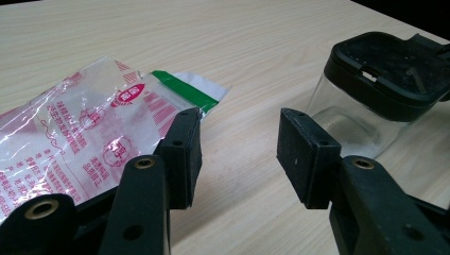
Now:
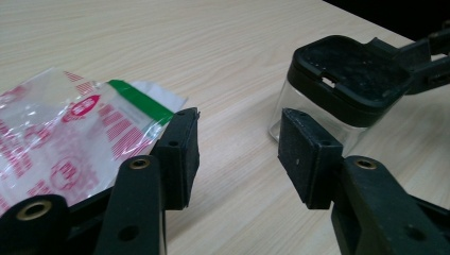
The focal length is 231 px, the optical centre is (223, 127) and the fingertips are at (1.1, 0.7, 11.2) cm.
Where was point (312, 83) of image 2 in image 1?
[352, 77]
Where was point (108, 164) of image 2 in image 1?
[155, 145]
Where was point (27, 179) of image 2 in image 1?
[82, 155]
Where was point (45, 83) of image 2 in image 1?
[98, 71]
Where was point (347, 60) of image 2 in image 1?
[388, 55]
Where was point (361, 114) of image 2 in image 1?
[404, 108]
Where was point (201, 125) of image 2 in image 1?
[234, 119]
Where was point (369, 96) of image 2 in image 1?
[414, 89]
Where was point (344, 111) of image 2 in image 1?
[385, 104]
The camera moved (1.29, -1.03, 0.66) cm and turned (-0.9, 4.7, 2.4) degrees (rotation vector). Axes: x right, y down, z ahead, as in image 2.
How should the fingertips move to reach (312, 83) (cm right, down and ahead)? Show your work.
In image 1: (352, 77)
Lens distortion: small
Corrected for the turn = (352, 77) rotated by (0.9, -4.7, -2.4) degrees = (326, 71)
Shift in x = 326 - 312 = 14 px
Pixels from centre = 326 - 223 = 103 px
Depth = (focal length · move right - pixels from centre · move ahead) / shift = (231 · 1.29 - 103 · 0.66) / 14 = (297.99 - 67.98) / 14 = 230.01 / 14 = 16.4 cm
Right of the camera = (x - centre x) · depth / focal length = (312 - 223) · 16.4 / 231 = 6.3 cm
Down from the camera = (y - centre y) · depth / focal length = (83 - 127) · 16.4 / 231 = -3.1 cm
Offset = (right, down, depth) - fingertips = (6.3, -3.1, 16.4) - (1.1, 0.7, 11.2) = (5.2, -3.8, 5.2) cm
Would closing now pinch that exact spot? no
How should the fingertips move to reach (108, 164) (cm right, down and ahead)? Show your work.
In image 1: (155, 145)
Lens distortion: small
Corrected for the turn = (155, 145) rotated by (0.9, -4.7, -2.4) degrees = (135, 145)
Shift in x = 135 - 108 = 27 px
Pixels from centre = 135 - 223 = -88 px
Depth = (focal length · move right - pixels from centre · move ahead) / shift = (231 · 1.29 - (-88) · 0.66) / 27 = (297.99 - (-58.08)) / 27 = 356.07 / 27 = 13.2 cm
Right of the camera = (x - centre x) · depth / focal length = (108 - 223) · 13.2 / 231 = -6.6 cm
Down from the camera = (y - centre y) · depth / focal length = (164 - 127) · 13.2 / 231 = 2.1 cm
Offset = (right, down, depth) - fingertips = (-6.6, 2.1, 13.2) - (1.1, 0.7, 11.2) = (-7.7, 1.4, 2.0) cm
Would closing now pinch that exact spot? no
